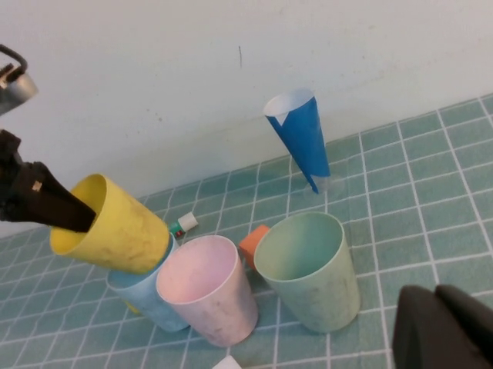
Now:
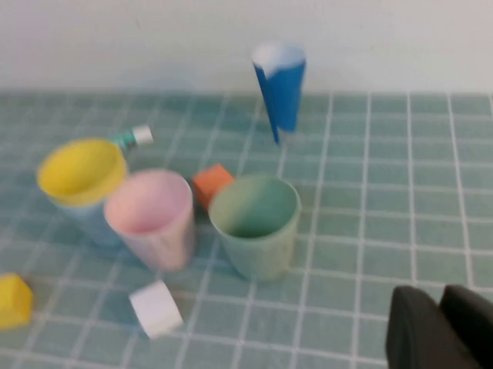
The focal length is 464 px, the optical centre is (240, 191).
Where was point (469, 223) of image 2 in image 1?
out of view
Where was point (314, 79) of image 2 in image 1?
[338, 125]
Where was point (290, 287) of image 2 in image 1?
[367, 329]
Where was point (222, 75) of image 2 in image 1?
[250, 148]
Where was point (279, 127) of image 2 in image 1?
[313, 175]
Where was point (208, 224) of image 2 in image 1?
[265, 286]
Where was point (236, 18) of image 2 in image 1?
[246, 92]
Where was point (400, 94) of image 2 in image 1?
[430, 114]
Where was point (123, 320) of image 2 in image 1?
out of view
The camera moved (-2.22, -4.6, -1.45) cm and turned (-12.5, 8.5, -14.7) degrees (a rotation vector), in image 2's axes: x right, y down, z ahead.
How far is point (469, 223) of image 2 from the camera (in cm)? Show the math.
Match in image 1: out of view, so can't triangulate
Estimated depth ≈ 45.1 cm
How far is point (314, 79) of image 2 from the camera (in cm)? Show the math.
Match in image 1: (338, 125)
Lens distortion: small
Without the rotation = (338, 125) rotated by (12.5, -8.5, 14.7) degrees = (298, 40)
Parallax in y = 40 - 79 = -39 px
Pixels from centre = 40 - 191 = -151 px
Depth = (focal length × move down - pixels from centre × move ahead) / parallax = (464 × (-4.6) - (-151) × (-1.45)) / (-39) = (-2134.4 - 218.95) / (-39) = -2353.35 / (-39) = 60.3 cm
